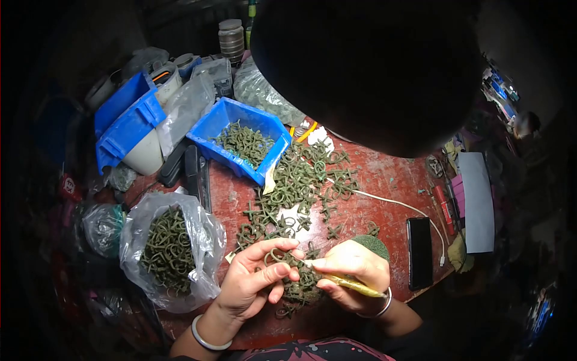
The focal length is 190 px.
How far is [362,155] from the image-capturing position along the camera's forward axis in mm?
418

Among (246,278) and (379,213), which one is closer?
(246,278)

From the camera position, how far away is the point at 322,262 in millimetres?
178

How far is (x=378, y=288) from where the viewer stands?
16.9cm

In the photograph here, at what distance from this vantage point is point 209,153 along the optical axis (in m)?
0.353

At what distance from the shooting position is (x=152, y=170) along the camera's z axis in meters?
0.333

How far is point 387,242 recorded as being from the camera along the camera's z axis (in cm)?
34.4

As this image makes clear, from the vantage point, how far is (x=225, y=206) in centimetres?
33.9

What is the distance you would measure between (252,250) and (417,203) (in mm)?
389

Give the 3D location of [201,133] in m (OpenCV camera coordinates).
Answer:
(-0.194, -0.113, 0.329)

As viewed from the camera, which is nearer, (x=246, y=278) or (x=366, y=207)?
(x=246, y=278)

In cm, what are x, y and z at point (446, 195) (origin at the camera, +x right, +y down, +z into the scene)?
(42.3, 1.6, 39.8)

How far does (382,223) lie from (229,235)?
307 mm

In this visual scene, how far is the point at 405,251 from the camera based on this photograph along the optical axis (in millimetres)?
340

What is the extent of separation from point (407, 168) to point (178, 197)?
498mm

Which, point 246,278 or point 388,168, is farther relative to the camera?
point 388,168

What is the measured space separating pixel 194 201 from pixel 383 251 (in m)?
0.334

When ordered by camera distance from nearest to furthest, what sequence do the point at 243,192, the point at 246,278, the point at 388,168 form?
the point at 246,278 < the point at 243,192 < the point at 388,168

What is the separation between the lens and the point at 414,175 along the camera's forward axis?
1.365 feet

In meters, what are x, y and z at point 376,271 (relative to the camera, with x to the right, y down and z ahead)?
(0.083, 0.086, 0.168)

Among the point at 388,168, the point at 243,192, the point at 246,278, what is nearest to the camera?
the point at 246,278

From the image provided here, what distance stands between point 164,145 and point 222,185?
17.0cm

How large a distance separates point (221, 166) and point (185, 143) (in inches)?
3.83
